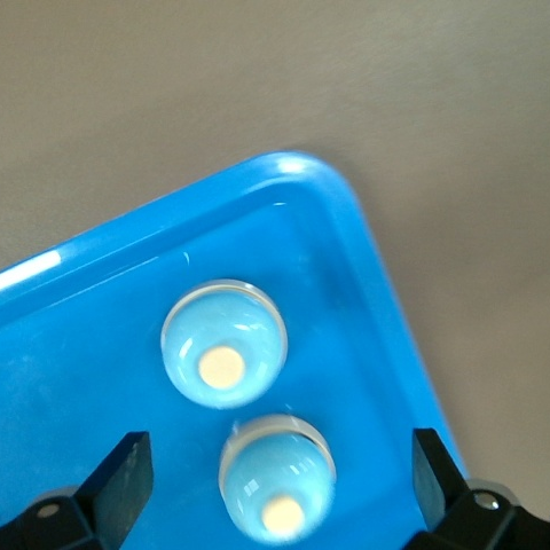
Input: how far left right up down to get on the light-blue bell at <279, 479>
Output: 0 centimetres left / 5 centimetres down.
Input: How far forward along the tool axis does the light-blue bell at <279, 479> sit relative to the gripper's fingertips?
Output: 5 centimetres.
